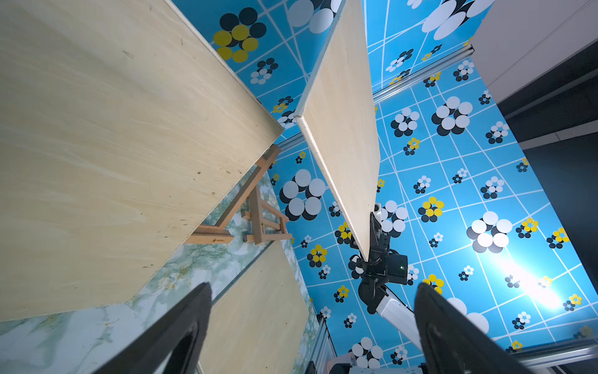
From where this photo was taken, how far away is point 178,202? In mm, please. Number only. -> 233
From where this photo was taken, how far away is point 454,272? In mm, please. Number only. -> 776
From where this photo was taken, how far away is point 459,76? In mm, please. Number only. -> 788
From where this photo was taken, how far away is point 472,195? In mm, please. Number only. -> 767
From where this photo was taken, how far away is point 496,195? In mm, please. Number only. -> 744
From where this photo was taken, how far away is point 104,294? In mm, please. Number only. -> 245
